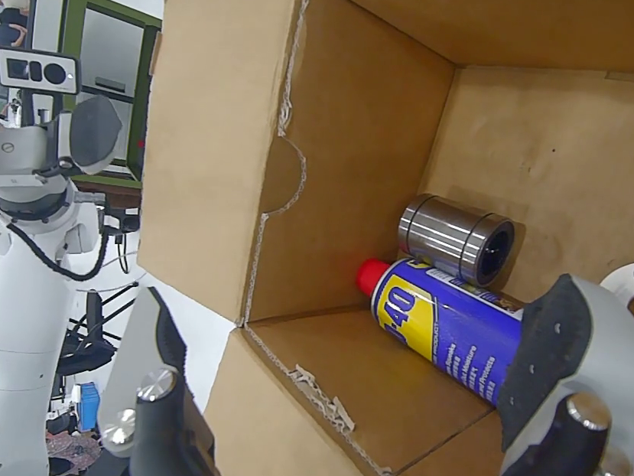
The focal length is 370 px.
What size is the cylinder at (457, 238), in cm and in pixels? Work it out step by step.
Actual size ~ 8.3 cm
Edge pixels: (402, 215), (506, 258)
Size in the image = sqrt((506 - 402)**2 + (258 - 215)**2) = 113 px
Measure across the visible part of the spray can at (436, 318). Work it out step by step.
Actual size ~ 5.9 cm
Edge pixels: (419, 353), (456, 278)
Size in the image = sqrt((456 - 419)**2 + (353 - 278)**2) = 84 px
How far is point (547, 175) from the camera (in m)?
0.250
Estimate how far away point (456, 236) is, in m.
0.249
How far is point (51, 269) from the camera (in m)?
0.363
